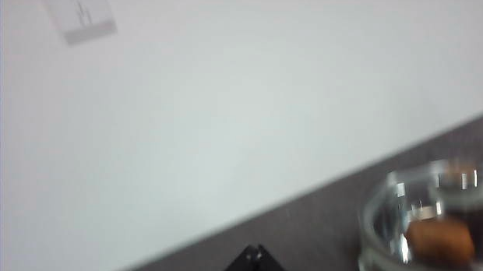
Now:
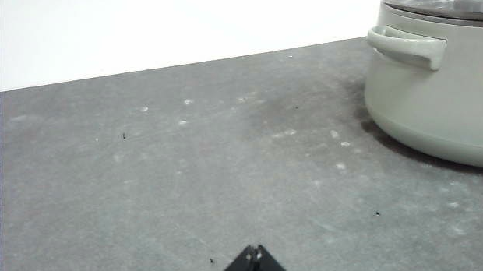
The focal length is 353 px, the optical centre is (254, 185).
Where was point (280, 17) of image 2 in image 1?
[271, 181]
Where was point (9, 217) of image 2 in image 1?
out of view
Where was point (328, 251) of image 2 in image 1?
out of view
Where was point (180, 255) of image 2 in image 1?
out of view
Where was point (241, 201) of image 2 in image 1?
out of view
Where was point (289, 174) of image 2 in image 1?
out of view
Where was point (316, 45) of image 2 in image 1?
[306, 193]
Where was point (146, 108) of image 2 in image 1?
out of view
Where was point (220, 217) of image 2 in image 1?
out of view
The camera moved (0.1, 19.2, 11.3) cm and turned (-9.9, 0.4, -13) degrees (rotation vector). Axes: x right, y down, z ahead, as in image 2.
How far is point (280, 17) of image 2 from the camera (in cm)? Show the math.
In image 1: (271, 181)
Lens distortion: small
Corrected for the turn = (271, 181) rotated by (9.9, -0.4, 13) degrees = (276, 124)
Disparity in y = 124 − 17 = 107 px
Pixels from centre = 124 − 185 = -61 px
Depth = (focal length × move down − pixels from centre × move ahead) ÷ disparity = (353 × 19.2 − (-61) × 11.3) ÷ 107 = (6777.6 − (-689.3)) ÷ 107 = 7466.9 ÷ 107 = 69.8 cm
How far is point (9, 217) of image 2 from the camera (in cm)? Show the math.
In image 1: out of view, so can't triangulate
Estimated depth ≈ 33.3 cm
